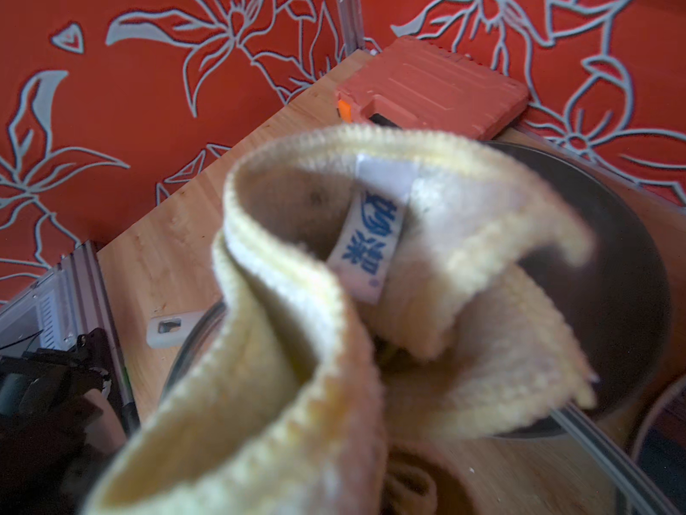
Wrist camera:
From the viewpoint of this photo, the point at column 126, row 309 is 0.486 metres away.
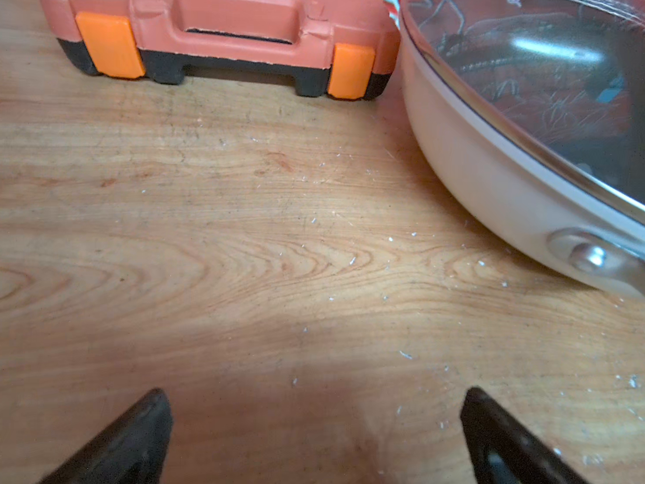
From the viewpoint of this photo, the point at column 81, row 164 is 0.185 metres away.
